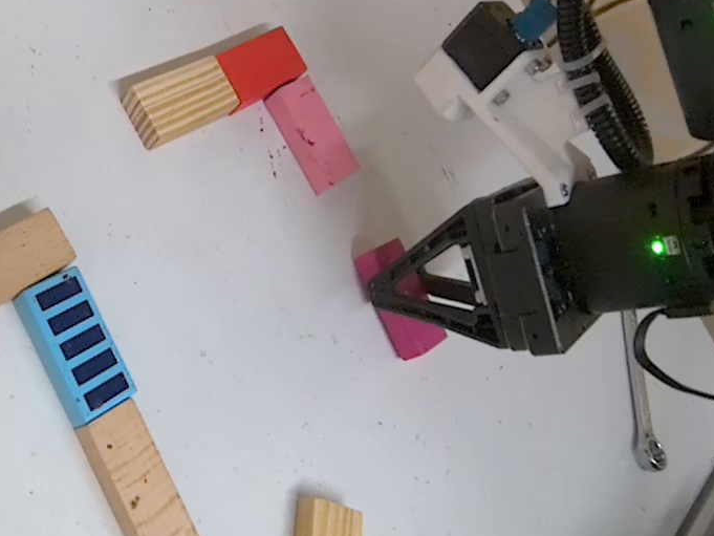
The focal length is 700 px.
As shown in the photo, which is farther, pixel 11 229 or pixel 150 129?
pixel 150 129

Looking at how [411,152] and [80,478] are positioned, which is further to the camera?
[411,152]

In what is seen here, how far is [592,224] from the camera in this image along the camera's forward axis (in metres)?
0.351

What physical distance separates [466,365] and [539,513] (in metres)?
0.088

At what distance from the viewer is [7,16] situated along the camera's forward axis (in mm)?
306

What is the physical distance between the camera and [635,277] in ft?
1.146

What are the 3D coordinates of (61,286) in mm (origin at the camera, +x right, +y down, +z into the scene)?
(-123, 7, 273)

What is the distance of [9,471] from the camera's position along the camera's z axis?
0.249 meters

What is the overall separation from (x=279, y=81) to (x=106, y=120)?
4.34 inches

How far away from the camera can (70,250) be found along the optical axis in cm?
28.0

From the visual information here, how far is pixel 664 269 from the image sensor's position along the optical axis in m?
0.343

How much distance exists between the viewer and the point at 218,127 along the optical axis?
1.238ft

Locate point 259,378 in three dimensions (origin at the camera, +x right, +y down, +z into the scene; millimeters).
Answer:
(-50, 50, 346)

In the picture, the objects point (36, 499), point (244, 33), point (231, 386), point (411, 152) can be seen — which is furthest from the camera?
point (411, 152)

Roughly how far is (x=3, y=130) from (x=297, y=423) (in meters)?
0.194

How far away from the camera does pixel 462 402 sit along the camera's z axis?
0.441 meters

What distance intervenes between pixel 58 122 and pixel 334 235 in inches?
6.64

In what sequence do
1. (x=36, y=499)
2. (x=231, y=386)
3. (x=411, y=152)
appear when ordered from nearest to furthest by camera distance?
(x=36, y=499) < (x=231, y=386) < (x=411, y=152)

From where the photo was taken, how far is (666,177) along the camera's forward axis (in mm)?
341

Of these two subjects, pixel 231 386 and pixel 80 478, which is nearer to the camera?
pixel 80 478

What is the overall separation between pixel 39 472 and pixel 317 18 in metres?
0.321

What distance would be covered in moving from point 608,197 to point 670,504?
0.283 meters

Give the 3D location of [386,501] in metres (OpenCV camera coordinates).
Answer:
(0.010, 0.111, 0.378)
